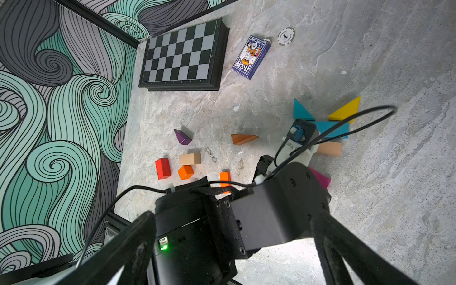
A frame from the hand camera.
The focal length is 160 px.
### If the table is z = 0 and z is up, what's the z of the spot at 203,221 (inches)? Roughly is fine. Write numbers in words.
nine inches

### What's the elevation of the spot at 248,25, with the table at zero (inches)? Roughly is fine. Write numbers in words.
zero inches

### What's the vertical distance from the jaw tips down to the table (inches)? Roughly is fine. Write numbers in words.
eleven inches

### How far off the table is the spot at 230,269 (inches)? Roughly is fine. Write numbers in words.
nine inches

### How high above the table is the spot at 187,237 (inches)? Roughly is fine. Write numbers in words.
ten inches

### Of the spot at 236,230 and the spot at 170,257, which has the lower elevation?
the spot at 236,230

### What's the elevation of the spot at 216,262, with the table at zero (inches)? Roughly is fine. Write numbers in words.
nine inches

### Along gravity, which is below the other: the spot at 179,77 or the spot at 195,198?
the spot at 179,77

